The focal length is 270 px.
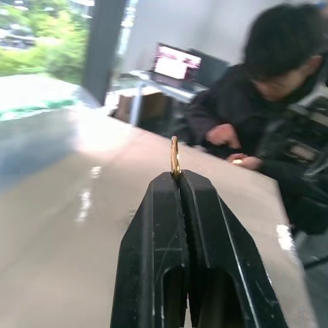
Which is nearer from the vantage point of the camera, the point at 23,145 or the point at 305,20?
the point at 23,145

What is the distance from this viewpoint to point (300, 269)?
45.1 cm

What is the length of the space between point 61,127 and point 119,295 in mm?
461

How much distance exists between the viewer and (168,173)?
95 millimetres

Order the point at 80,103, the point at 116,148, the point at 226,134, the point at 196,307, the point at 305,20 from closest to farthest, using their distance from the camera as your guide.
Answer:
the point at 196,307 → the point at 80,103 → the point at 116,148 → the point at 305,20 → the point at 226,134

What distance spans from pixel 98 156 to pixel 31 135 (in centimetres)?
18.8

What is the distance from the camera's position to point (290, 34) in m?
0.81

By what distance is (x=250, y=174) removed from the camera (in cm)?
73.6

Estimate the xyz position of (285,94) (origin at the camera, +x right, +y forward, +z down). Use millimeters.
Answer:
(380, 864, -218)

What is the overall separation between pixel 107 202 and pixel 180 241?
40.6cm

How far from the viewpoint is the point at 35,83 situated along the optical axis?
18.69 inches

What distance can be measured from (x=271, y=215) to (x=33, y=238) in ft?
1.51

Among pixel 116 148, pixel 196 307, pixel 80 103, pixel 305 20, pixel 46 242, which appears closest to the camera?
pixel 196 307

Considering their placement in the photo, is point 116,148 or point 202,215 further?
point 116,148

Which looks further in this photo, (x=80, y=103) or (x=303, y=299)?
(x=80, y=103)

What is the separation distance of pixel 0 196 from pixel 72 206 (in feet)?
0.34

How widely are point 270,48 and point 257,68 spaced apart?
0.07 m

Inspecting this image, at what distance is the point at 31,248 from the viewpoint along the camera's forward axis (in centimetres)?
32.7

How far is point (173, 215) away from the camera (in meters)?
0.07

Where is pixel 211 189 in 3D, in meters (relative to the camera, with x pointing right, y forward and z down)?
(0.014, 0.079, 0.007)

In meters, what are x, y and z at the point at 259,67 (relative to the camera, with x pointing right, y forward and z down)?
(0.291, 0.834, -0.295)

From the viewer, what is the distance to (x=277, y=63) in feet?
2.70

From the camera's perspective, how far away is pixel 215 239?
63mm
